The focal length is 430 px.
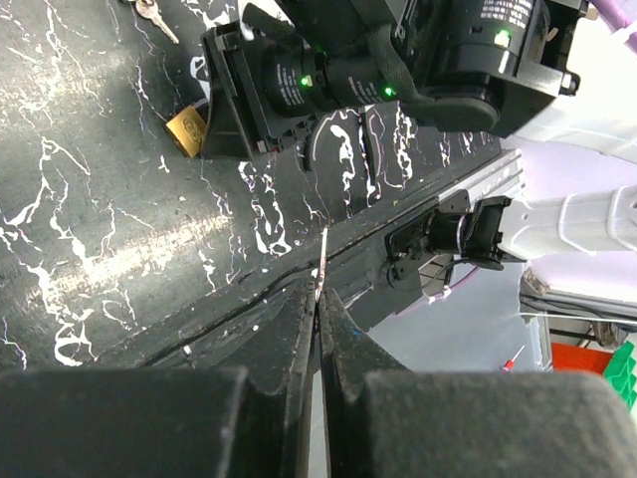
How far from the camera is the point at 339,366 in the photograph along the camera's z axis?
7.7 centimetres

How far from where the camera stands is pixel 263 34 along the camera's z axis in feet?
1.05

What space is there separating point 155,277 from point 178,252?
1.21 inches

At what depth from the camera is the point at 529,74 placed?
217 mm

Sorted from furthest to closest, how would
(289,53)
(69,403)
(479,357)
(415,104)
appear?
(479,357) > (289,53) > (415,104) > (69,403)

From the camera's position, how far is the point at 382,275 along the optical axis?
59.0 centimetres

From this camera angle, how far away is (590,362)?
8.636 feet

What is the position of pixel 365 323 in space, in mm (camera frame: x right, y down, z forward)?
(63, 112, 572)

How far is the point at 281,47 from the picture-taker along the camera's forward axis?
305 millimetres

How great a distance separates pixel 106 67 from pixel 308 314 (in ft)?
1.11

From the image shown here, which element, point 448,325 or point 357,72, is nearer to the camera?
point 357,72

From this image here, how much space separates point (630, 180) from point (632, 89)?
1.841 feet

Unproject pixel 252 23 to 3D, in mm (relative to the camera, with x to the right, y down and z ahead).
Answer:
(-49, -158, 316)

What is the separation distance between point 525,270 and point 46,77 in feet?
2.76

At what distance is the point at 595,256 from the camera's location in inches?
29.85

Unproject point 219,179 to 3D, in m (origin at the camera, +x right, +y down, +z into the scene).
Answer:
(-0.098, -0.058, 0.426)

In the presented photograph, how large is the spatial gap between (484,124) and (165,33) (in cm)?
29.5

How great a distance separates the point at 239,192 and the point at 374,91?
0.692 feet

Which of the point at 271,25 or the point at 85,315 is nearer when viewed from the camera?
the point at 271,25

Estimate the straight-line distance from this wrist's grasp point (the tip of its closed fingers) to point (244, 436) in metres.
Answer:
0.11

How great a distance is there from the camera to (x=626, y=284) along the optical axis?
0.74 m

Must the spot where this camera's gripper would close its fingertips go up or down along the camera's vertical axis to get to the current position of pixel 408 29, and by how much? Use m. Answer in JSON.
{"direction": "up", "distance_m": 0.135}

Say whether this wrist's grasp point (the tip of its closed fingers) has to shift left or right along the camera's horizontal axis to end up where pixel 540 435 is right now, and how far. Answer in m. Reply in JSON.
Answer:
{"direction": "right", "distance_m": 0.017}

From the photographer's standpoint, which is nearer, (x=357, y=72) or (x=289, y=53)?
(x=357, y=72)

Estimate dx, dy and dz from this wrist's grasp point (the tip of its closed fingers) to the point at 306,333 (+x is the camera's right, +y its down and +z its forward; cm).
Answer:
(-0.2, 0.3, -4.9)

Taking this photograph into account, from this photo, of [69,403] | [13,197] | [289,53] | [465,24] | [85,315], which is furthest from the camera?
[85,315]

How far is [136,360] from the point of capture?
15.38 inches
